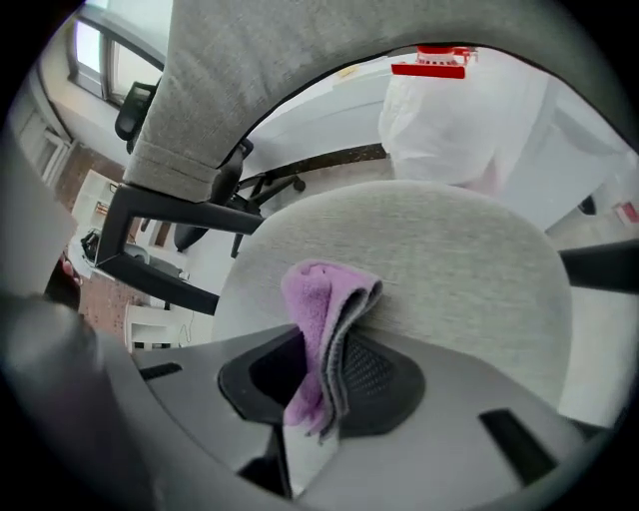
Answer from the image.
greater camera distance (the spot at (x=254, y=189), the spot at (x=278, y=261)) = the spot at (x=254, y=189)
nearer the camera, the spot at (x=204, y=155) or the spot at (x=396, y=144) = the spot at (x=204, y=155)
measured depth of the spot at (x=281, y=306) = 5.9 inches
the spot at (x=276, y=119)–the spot at (x=278, y=261) distance = 33.2 inches
deeper of the spot at (x=267, y=275) and the spot at (x=276, y=119) = the spot at (x=276, y=119)
